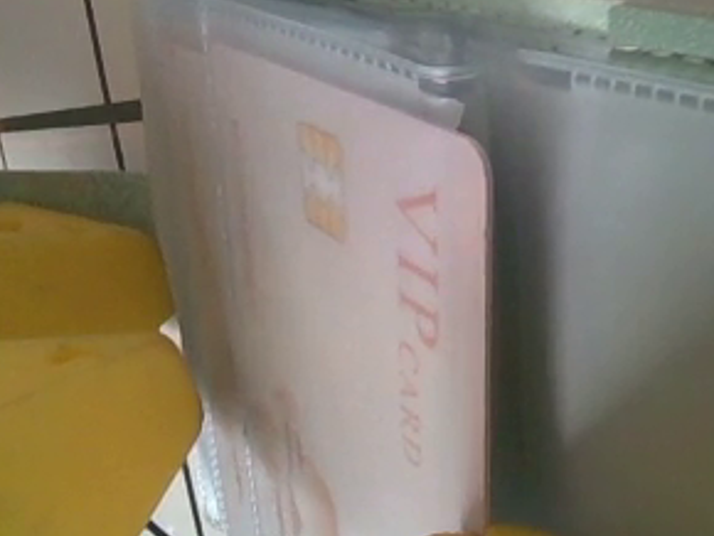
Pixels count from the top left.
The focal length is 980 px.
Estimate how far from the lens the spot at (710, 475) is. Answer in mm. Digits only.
76

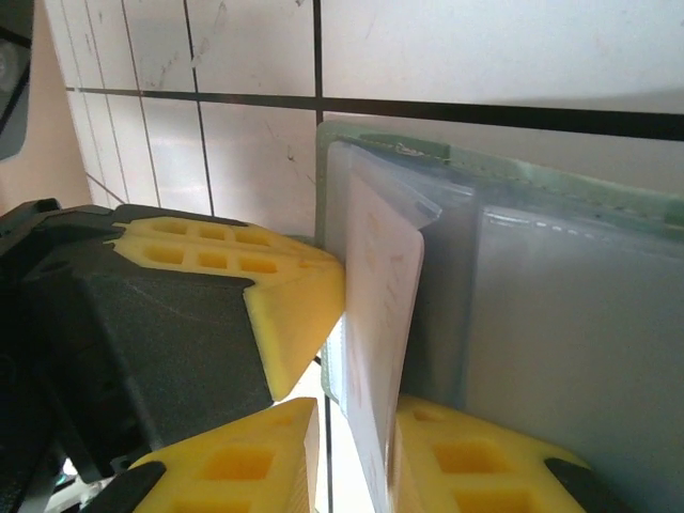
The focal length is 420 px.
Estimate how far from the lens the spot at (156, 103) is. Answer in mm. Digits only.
253

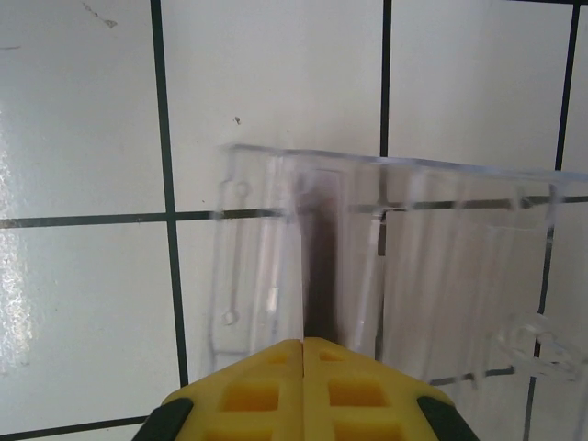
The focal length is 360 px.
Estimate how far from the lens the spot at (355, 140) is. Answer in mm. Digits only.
171

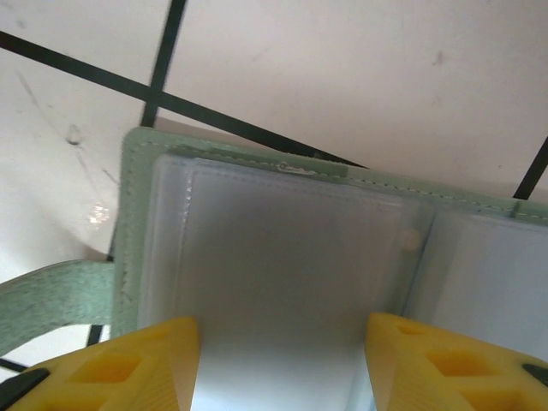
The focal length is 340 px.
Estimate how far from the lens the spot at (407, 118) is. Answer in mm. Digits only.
85

